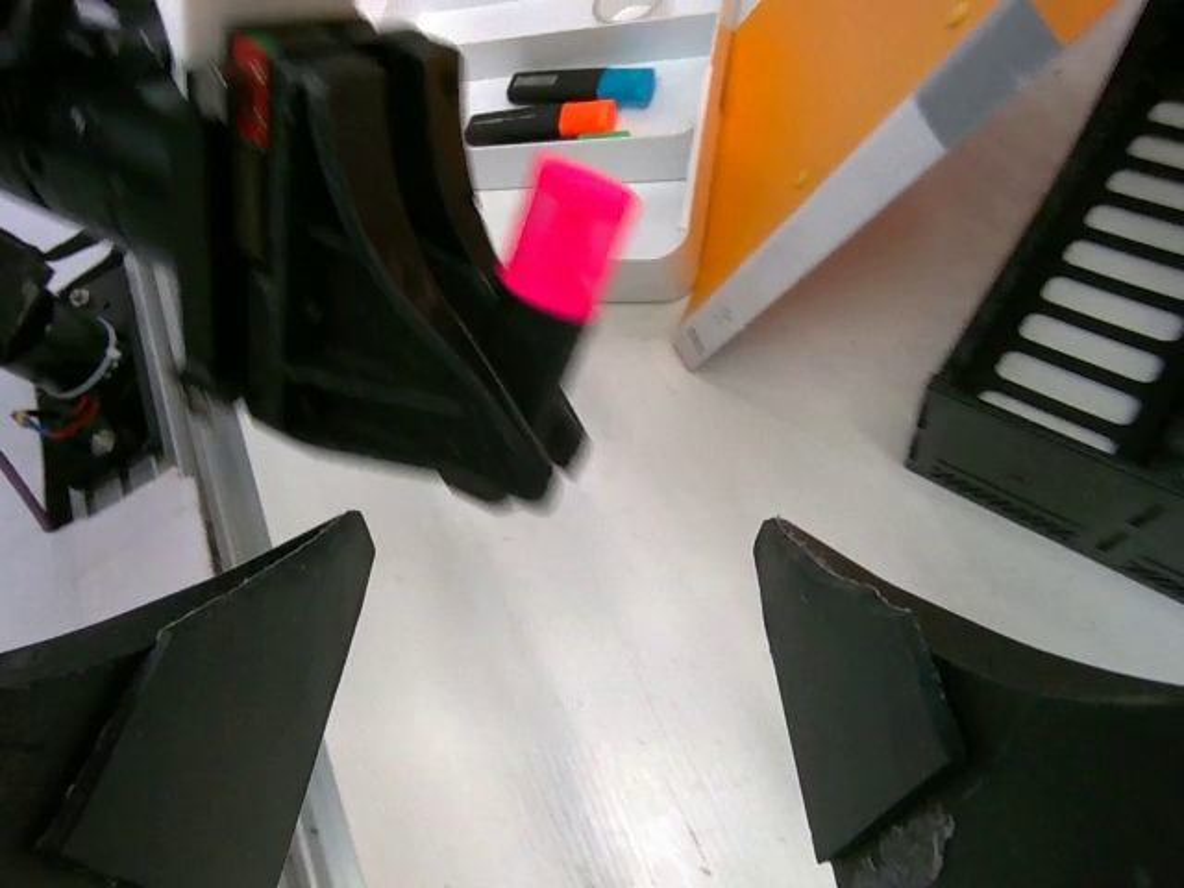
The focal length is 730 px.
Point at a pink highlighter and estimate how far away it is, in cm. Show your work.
Position in the image: (578, 217)
Endpoints: (516, 374), (593, 170)
Apparent span = √((593 - 516)² + (374 - 170)²) = 218 px
Actual span ≈ 5.5 cm
Depth = focal length × actual span / apparent span = 730 × 5.5 / 218 = 18.4 cm
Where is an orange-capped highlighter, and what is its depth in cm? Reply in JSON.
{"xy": [574, 119], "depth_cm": 46.6}
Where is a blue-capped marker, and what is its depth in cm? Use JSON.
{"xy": [631, 87], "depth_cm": 46.3}
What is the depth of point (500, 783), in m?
0.34
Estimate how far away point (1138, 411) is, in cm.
32.2
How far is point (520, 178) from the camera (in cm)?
47.2
